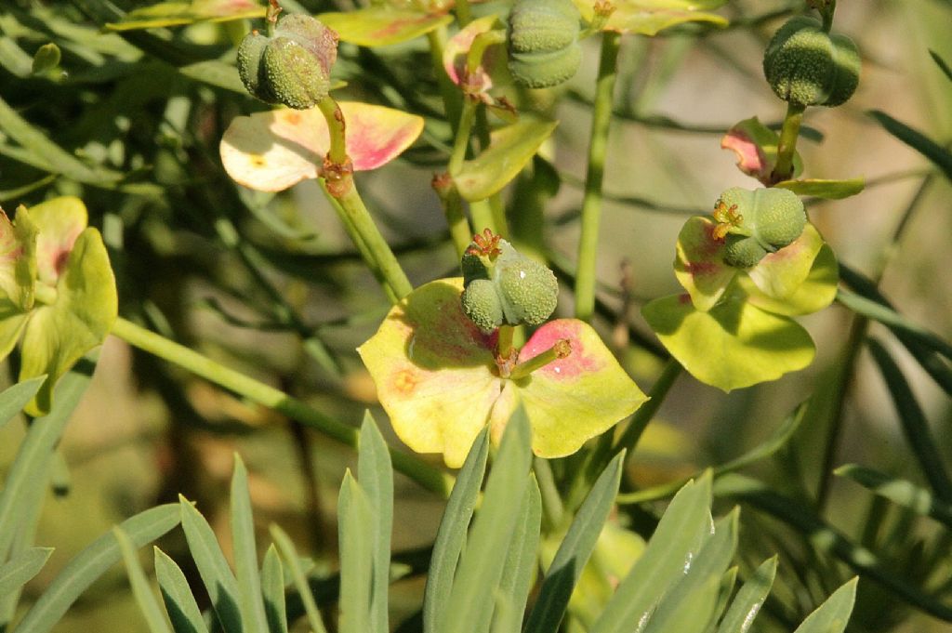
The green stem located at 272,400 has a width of 1 mm.
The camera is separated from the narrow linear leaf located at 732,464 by 90 mm.
